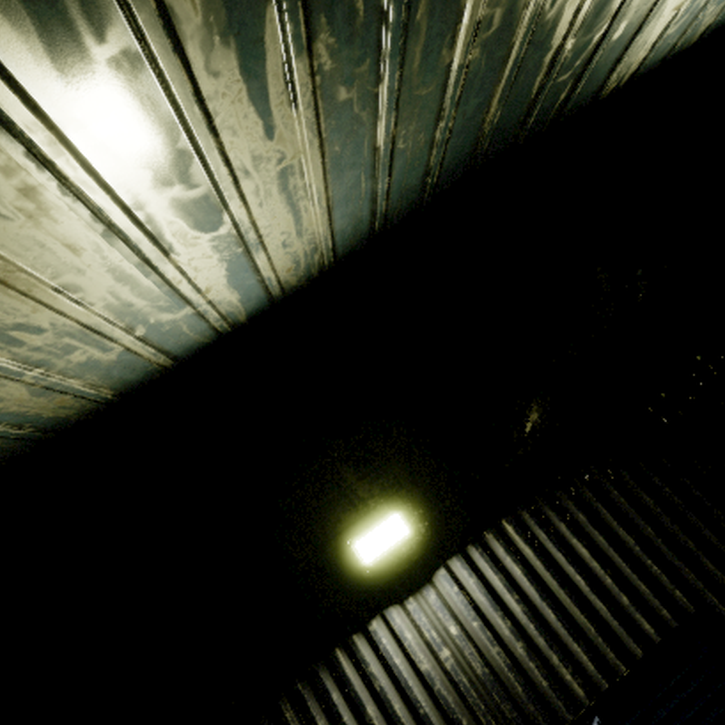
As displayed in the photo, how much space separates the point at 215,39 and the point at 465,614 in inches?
151

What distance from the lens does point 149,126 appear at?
2250 mm

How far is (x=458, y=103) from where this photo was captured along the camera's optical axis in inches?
138

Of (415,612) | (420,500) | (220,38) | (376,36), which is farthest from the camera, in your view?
(420,500)

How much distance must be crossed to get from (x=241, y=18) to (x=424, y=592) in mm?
3766

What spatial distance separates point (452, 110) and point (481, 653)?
3699 millimetres

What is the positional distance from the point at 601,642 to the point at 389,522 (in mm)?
1767

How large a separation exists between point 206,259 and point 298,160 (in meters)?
0.81

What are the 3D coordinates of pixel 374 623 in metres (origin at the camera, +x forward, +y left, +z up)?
(4.22, -0.12, -1.97)

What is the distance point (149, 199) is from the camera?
263cm

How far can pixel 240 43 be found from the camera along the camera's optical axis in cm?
214

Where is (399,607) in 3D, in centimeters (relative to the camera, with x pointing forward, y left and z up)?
(423, -31, -186)

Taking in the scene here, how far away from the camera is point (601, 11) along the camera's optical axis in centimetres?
352

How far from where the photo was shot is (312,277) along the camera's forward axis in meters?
4.69

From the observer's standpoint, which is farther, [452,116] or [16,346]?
[452,116]

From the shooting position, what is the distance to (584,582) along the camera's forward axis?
4.00 m

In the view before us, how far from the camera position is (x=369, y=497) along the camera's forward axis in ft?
15.4

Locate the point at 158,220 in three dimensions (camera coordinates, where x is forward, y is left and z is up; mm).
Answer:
(2806, 919, 649)

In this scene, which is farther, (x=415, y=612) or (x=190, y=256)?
(x=415, y=612)

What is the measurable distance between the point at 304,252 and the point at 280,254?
25cm

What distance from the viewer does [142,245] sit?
2911mm

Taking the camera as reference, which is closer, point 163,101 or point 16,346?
point 163,101

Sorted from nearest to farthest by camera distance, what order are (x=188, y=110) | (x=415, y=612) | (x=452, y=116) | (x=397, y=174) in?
(x=188, y=110) < (x=452, y=116) < (x=397, y=174) < (x=415, y=612)
